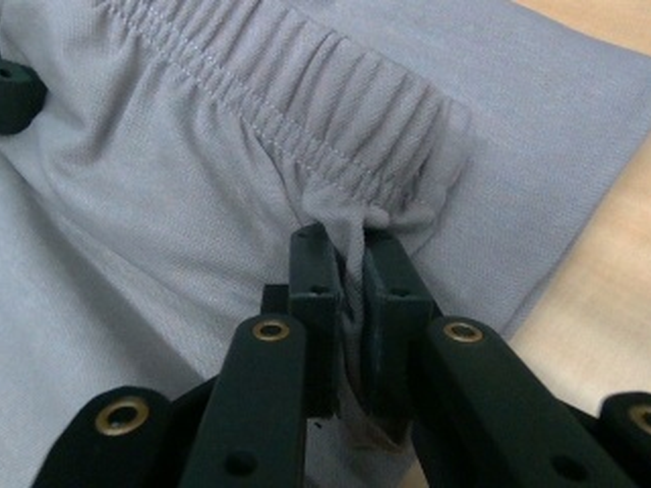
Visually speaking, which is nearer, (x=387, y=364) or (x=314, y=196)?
(x=387, y=364)

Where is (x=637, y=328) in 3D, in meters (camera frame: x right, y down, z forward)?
(0.076, 0.021, 0.112)

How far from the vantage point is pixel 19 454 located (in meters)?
0.086

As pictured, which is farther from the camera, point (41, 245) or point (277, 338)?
point (41, 245)

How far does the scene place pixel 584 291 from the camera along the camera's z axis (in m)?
0.116

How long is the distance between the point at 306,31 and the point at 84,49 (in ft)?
0.182

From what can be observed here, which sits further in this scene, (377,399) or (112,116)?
(112,116)

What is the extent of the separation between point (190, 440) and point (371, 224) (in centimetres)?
5.6

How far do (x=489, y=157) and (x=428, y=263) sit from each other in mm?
32

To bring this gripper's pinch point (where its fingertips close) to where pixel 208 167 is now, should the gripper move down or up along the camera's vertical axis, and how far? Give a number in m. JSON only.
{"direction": "up", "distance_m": 0.024}

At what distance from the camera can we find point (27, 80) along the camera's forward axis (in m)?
0.106

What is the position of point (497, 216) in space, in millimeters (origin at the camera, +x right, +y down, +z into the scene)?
(39, -6, 103)

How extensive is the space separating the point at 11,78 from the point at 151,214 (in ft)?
0.166

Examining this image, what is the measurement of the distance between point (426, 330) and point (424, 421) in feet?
0.050

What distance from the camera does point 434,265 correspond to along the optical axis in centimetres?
10.0

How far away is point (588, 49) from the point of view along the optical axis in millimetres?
132

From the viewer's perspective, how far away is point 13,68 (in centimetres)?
10.8

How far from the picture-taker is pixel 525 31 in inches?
5.48

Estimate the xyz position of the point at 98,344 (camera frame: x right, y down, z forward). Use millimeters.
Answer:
(-49, 22, 92)

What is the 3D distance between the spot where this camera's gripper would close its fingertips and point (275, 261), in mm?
20

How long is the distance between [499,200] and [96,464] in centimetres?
9.3

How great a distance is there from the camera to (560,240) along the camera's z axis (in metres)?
0.101

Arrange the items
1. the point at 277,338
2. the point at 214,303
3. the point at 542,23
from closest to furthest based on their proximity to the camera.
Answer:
the point at 277,338, the point at 214,303, the point at 542,23

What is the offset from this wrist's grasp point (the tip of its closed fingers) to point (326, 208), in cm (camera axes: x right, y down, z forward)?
(-0.1, -1.4, -1.5)

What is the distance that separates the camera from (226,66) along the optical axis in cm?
10.6

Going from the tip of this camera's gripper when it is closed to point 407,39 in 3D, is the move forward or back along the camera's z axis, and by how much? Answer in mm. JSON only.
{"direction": "forward", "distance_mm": 34}

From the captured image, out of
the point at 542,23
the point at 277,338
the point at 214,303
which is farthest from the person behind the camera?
the point at 542,23
